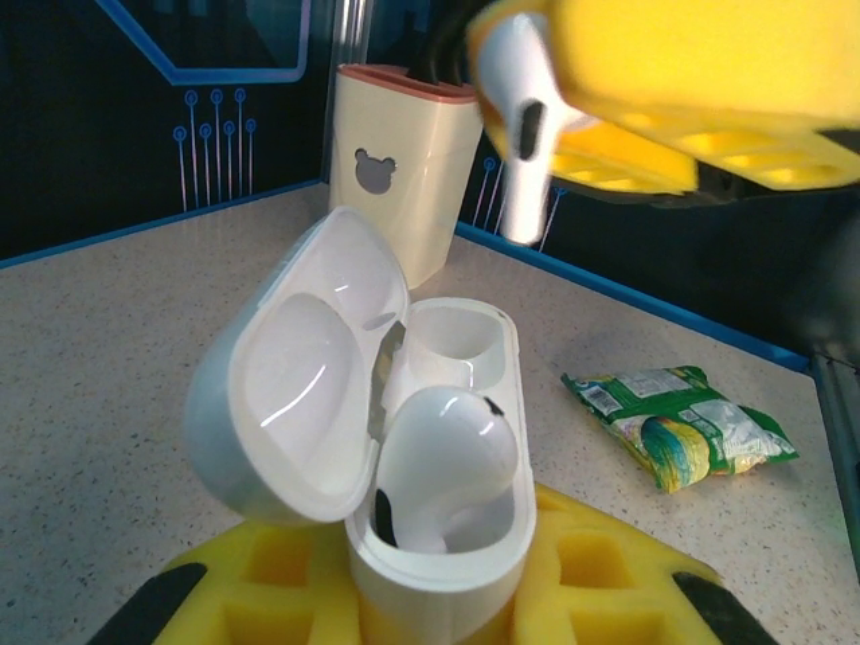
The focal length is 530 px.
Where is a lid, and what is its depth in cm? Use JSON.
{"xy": [297, 370], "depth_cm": 6.7}
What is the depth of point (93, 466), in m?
0.31
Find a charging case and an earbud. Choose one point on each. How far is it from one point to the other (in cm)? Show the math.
Charging case: pixel (285, 436), depth ~ 6.1 cm
Earbud: pixel (449, 456), depth ~ 6.8 cm
Difference in the image plane ~ 2.0 cm
Depth difference = 6.8 - 6.1 = 0.7 cm
Distance = sqrt(difference in the image plane**2 + depth difference**2) = sqrt(2.0**2 + 0.7**2) = 2.1 cm
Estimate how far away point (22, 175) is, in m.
0.49
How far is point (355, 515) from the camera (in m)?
0.07
